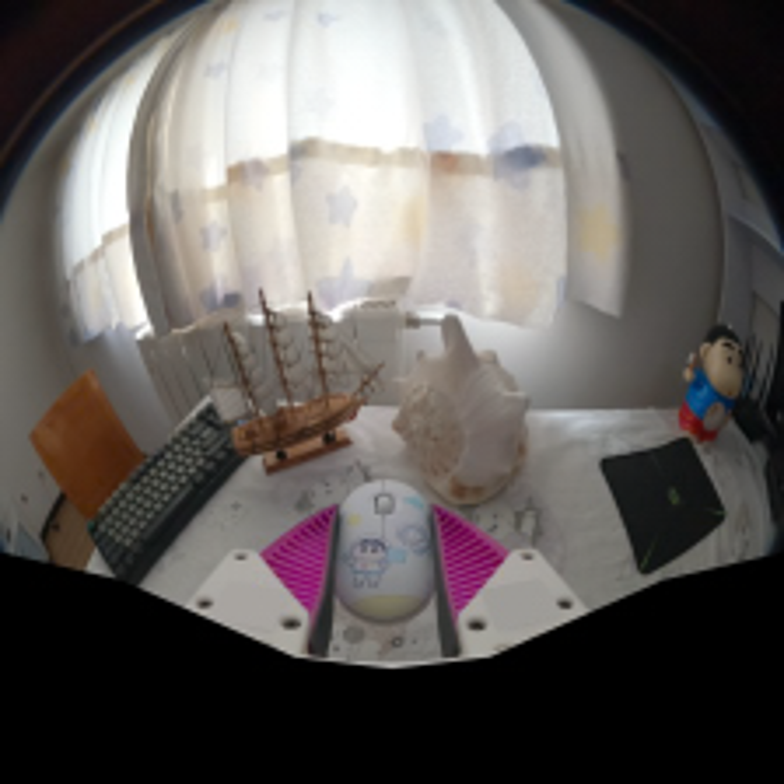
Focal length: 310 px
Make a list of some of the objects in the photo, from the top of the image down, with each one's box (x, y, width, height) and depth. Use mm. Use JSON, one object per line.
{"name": "wooden model ship", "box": [224, 290, 158, 182], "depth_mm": 384}
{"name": "white radiator", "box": [140, 301, 276, 123], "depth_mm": 732}
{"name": "large white seashell", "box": [392, 315, 136, 189], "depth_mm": 325}

